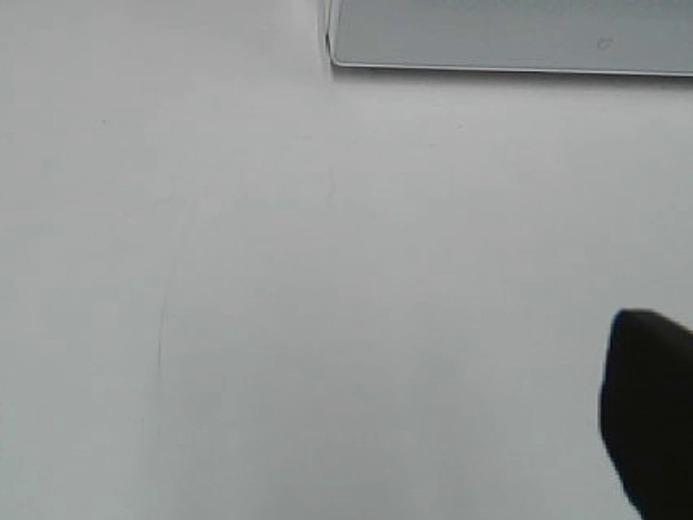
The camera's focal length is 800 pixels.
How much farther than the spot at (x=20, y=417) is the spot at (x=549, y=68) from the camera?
16.4 cm

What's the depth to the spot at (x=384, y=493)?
37.4 cm

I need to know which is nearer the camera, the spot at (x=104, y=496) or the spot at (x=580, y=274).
the spot at (x=104, y=496)

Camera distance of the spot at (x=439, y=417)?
39.9 cm

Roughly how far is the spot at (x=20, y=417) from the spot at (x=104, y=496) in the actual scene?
5.8 cm

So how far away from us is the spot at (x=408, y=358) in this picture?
41.6 cm

